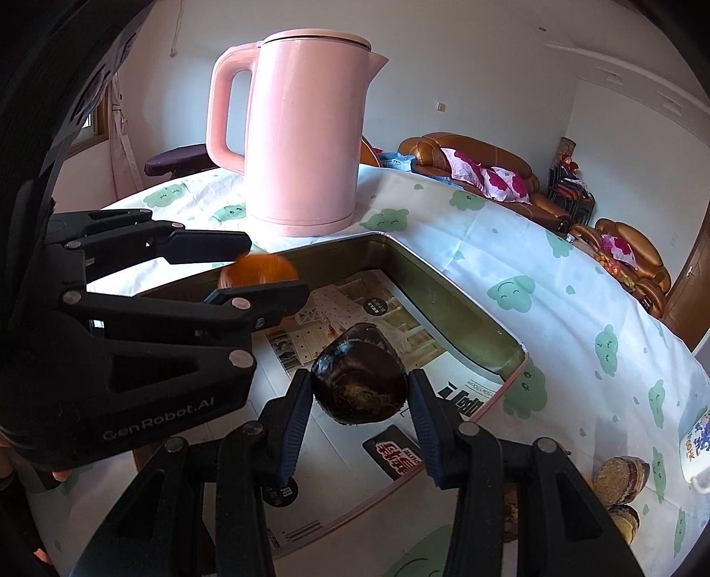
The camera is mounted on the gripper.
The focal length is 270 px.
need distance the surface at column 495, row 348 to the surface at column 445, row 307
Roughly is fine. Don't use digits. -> Five centimetres.
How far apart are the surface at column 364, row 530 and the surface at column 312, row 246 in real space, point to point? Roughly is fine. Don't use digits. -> Seventeen centimetres.
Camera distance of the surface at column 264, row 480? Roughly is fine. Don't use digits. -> Six centimetres.
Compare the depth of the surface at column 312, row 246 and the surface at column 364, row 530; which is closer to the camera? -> The surface at column 364, row 530.
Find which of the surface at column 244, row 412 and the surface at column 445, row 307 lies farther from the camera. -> The surface at column 445, row 307.
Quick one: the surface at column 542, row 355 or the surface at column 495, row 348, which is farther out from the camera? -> The surface at column 542, row 355.
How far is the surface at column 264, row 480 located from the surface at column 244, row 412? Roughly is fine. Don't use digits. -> Eight centimetres.
